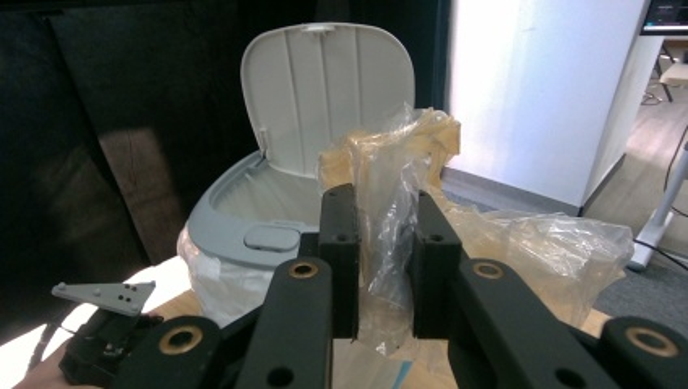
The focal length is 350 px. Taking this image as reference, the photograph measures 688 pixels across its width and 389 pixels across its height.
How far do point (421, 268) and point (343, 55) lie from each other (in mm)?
274

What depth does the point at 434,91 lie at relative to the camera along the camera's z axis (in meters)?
1.564

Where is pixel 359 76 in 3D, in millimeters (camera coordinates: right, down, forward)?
(15, -106, 319)

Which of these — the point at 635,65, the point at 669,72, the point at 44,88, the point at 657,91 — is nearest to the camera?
the point at 44,88

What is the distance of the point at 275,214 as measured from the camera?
378 millimetres

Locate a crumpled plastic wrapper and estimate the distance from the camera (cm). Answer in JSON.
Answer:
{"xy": [398, 201], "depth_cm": 9.1}

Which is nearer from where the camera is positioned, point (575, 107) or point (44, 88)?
point (44, 88)

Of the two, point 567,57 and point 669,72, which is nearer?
point 669,72

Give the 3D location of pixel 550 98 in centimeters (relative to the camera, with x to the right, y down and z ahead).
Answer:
(89.1, -41.3, 150.5)

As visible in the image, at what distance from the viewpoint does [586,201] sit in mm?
1643

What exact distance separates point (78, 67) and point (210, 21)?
1.309 ft

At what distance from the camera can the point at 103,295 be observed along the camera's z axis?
0.334 meters

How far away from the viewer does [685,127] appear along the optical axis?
242.5cm

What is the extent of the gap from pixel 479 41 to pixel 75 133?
160.5cm

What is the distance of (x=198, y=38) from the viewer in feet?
3.668

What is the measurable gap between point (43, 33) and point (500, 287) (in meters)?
1.198

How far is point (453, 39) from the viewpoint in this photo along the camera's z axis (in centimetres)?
168.3

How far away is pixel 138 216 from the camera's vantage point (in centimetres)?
119.1
